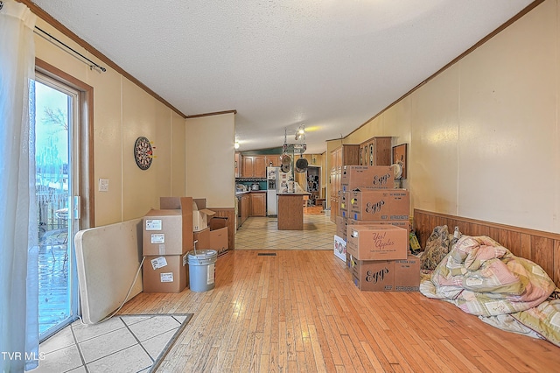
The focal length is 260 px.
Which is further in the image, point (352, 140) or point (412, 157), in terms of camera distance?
point (352, 140)

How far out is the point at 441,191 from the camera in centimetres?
357

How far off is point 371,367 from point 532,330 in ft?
4.62

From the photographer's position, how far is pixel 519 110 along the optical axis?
2363mm

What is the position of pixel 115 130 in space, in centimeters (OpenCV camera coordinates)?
(-175, -59, 271)

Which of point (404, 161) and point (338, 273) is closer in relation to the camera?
point (338, 273)

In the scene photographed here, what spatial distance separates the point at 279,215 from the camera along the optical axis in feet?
22.0

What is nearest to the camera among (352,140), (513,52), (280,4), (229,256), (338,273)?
(280,4)

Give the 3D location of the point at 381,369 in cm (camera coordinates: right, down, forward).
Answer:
(65, 117, 164)

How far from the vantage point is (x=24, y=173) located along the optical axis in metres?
1.50

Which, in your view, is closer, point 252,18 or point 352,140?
point 252,18

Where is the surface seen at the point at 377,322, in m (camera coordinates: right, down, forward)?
(0.84, 1.17, 2.21)

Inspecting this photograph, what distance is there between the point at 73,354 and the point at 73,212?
1121 mm

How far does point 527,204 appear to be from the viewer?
2.30 meters

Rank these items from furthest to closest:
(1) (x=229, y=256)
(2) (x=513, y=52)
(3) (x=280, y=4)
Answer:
(1) (x=229, y=256), (2) (x=513, y=52), (3) (x=280, y=4)

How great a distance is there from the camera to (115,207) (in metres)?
2.69

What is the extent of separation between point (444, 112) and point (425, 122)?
1.55 feet

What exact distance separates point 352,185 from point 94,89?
3.20 metres

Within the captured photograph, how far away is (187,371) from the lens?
1.63 metres

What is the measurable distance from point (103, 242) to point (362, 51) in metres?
3.22

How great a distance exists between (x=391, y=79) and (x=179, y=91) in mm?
2992

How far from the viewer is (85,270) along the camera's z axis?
215 centimetres

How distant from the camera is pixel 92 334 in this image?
2.04 metres
